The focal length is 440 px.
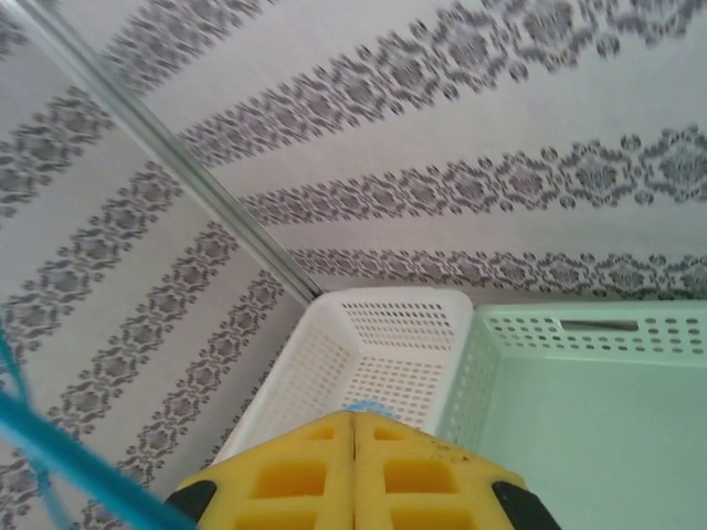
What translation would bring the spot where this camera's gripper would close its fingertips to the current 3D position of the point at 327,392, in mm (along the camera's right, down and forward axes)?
(-38, 141, 531)

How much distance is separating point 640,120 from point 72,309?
69.4 cm

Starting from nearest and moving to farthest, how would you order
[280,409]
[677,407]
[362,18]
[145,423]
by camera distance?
[362,18], [677,407], [280,409], [145,423]

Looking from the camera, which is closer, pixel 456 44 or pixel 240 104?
pixel 456 44

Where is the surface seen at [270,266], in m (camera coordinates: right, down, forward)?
(-0.158, -0.006, 0.823)

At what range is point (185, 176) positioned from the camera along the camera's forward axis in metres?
0.693

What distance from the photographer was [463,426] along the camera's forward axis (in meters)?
0.448

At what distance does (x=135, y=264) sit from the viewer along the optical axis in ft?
2.180

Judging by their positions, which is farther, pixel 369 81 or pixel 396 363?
pixel 396 363

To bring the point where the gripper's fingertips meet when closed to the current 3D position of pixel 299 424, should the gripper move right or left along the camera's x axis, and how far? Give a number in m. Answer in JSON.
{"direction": "left", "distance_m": 0.074}

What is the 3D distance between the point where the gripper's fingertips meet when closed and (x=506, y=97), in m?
0.325

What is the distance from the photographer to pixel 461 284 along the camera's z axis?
0.595 meters

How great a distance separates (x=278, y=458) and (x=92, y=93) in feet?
2.311

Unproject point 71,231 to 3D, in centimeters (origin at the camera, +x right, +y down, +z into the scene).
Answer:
(-39.6, -5.4, 60.4)

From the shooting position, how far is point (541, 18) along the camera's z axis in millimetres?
283

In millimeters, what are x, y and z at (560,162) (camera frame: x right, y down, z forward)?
(174, -90, 363)

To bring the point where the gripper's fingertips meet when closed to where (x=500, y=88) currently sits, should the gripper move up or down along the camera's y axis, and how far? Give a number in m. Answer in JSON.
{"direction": "up", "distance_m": 0.177}

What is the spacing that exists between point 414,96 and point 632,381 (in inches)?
13.67

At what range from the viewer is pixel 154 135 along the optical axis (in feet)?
2.157

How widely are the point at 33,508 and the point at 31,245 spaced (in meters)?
0.360

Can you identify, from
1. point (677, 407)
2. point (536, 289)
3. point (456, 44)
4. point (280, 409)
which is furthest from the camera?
point (280, 409)

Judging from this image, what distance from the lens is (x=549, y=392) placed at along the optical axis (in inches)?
18.33

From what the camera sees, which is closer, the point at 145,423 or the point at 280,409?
the point at 280,409

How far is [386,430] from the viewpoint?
8.1cm

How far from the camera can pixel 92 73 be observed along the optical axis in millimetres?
595

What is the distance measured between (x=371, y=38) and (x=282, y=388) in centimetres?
43.1

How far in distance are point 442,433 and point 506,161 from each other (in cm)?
26.2
